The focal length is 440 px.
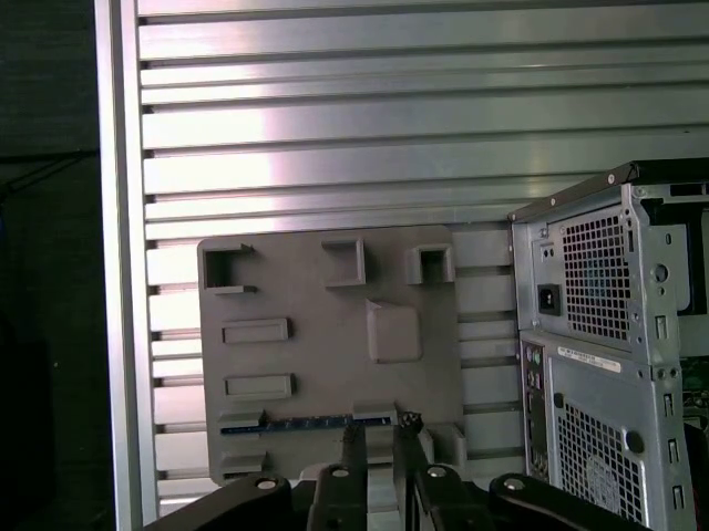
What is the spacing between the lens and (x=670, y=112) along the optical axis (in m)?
0.391

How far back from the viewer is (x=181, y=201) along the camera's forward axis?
0.380 metres

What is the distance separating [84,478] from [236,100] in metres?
1.213

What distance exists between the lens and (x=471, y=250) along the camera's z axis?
0.383m

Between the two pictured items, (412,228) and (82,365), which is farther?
(82,365)

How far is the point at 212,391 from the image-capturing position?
0.367 metres

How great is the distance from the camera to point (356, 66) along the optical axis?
0.384 meters

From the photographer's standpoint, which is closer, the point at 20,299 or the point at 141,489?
the point at 141,489

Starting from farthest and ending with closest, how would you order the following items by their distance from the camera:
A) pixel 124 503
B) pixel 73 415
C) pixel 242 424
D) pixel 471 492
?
pixel 73 415, pixel 124 503, pixel 242 424, pixel 471 492

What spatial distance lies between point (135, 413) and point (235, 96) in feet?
0.948

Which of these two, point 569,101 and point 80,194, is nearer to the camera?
point 569,101

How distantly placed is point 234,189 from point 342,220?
9.8 centimetres

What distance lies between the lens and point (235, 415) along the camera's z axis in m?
0.361

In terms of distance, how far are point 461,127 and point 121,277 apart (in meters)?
0.322

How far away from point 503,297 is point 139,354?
0.318 meters

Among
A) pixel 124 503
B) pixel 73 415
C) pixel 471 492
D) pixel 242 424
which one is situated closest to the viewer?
pixel 471 492

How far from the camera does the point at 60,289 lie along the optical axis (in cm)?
117.7

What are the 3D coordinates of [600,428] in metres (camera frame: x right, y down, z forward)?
(0.147, 0.093, 0.258)

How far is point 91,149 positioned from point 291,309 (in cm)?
112.0

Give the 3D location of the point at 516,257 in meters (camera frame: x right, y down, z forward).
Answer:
(0.140, -0.012, 0.375)

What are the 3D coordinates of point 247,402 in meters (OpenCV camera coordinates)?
(-0.088, 0.109, 0.366)

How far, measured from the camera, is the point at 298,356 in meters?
0.369

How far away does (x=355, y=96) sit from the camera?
384 millimetres
